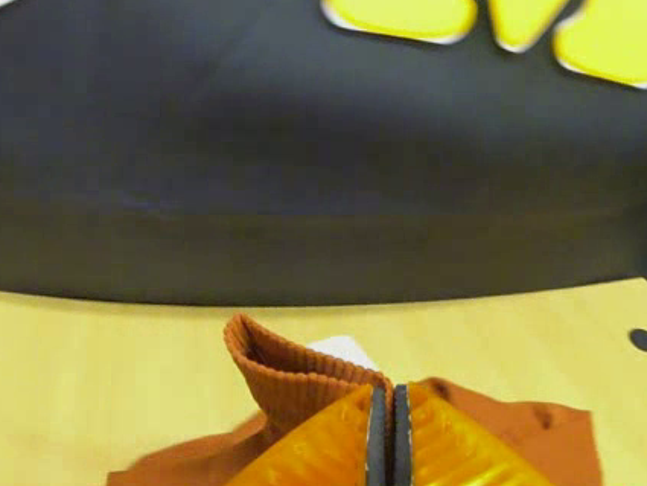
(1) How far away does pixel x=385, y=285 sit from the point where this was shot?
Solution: about 512 mm
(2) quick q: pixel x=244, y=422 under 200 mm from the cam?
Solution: no
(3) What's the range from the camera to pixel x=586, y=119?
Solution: about 390 mm
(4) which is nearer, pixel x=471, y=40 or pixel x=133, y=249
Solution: pixel x=471, y=40
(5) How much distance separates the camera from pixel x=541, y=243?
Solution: about 506 mm
